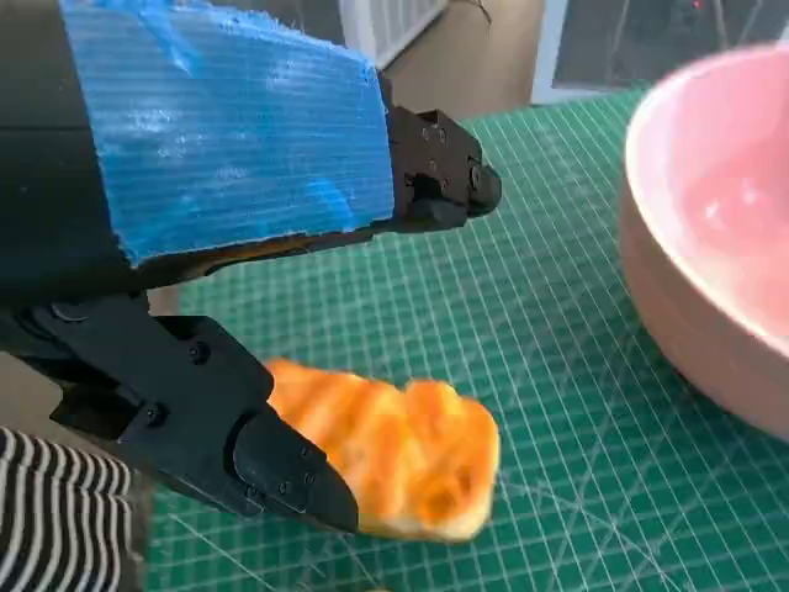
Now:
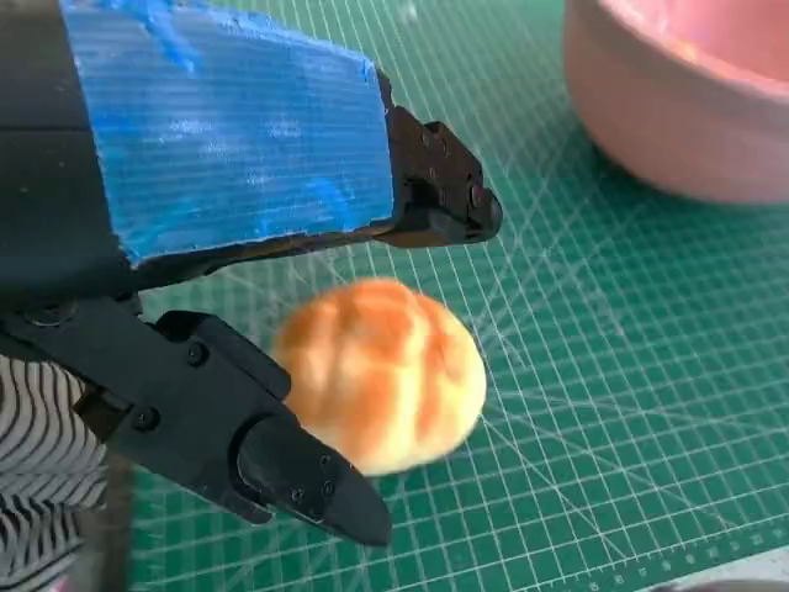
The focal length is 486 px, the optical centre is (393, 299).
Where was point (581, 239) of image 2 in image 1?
[663, 500]
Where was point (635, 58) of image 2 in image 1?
[713, 332]
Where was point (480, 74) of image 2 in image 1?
[529, 256]
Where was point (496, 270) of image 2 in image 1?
[554, 554]
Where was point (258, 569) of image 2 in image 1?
out of view
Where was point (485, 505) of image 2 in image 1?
out of view
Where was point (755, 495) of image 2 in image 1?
out of view
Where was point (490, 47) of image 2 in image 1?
[539, 218]
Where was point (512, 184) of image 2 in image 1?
[571, 416]
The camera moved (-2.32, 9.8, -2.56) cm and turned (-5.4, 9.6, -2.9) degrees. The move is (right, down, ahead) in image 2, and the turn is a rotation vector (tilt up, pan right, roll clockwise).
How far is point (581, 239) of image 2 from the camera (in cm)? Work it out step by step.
Match in image 1: (663, 500)
Lens distortion: small
With the camera's turn undone = (663, 500) rotated by (5.4, -9.6, 2.9) degrees = (550, 446)
Disparity in y = 446 - 239 = 207 px
Pixels from centre = 446 - 299 = 147 px
Depth = (focal length * move down - pixels from centre * move ahead) / disparity = (486 * 9.8 - 147 * (-2.56)) / 207 = (4762.8 - (-376.32)) / 207 = 5139.12 / 207 = 24.8 cm
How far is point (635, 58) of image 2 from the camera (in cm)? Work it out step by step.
Match in image 1: (713, 332)
Lens distortion: small
With the camera's turn undone = (713, 332) rotated by (5.4, -9.6, 2.9) degrees = (605, 298)
Disparity in y = 298 - 58 = 240 px
Pixels from centre = 298 - 299 = -1 px
Depth = (focal length * move down - pixels from centre * move ahead) / disparity = (486 * 9.8 - (-1) * (-2.56)) / 240 = (4762.8 - 2.56) / 240 = 4760.24 / 240 = 19.8 cm
